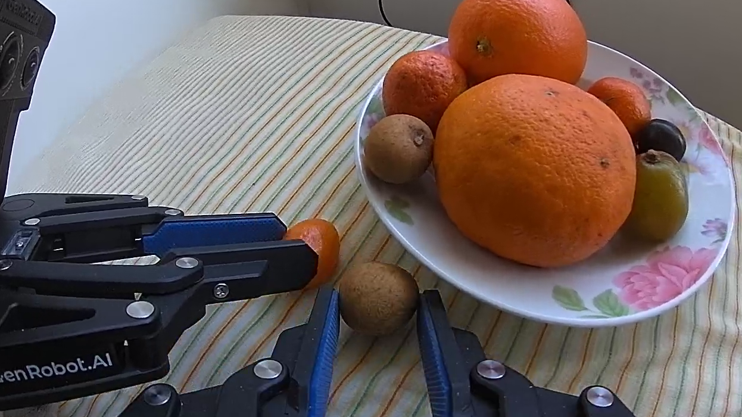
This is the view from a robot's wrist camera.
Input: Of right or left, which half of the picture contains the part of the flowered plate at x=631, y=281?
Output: right
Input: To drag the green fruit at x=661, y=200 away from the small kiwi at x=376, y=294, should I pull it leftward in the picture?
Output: no
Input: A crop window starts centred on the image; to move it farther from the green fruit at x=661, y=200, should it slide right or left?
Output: left
